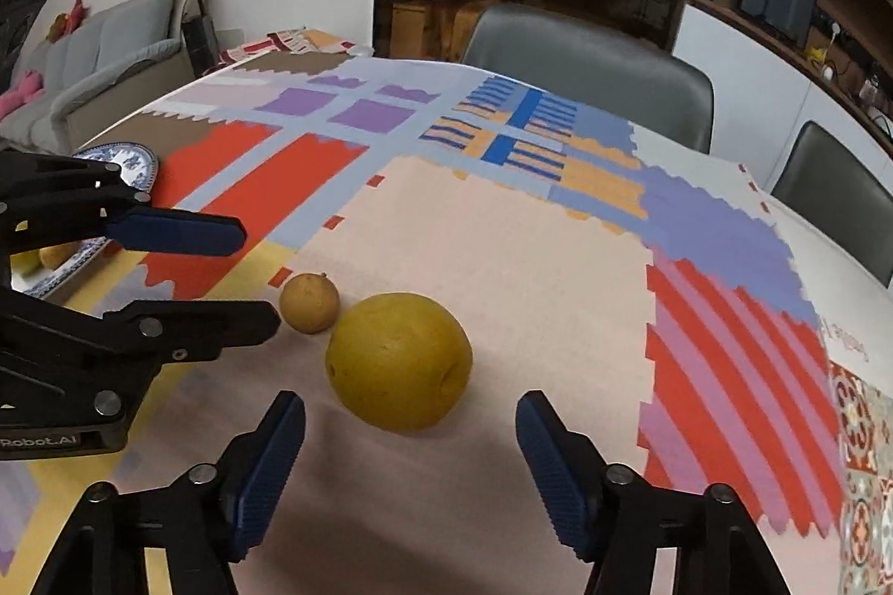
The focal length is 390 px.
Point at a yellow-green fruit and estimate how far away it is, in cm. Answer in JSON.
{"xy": [399, 353], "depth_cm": 11.5}
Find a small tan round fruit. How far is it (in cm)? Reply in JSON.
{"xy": [308, 302], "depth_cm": 15.5}
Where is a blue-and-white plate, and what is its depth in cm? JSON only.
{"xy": [139, 165], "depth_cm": 24.5}
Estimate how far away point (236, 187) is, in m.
0.242
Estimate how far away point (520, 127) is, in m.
0.337
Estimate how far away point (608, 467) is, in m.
0.075
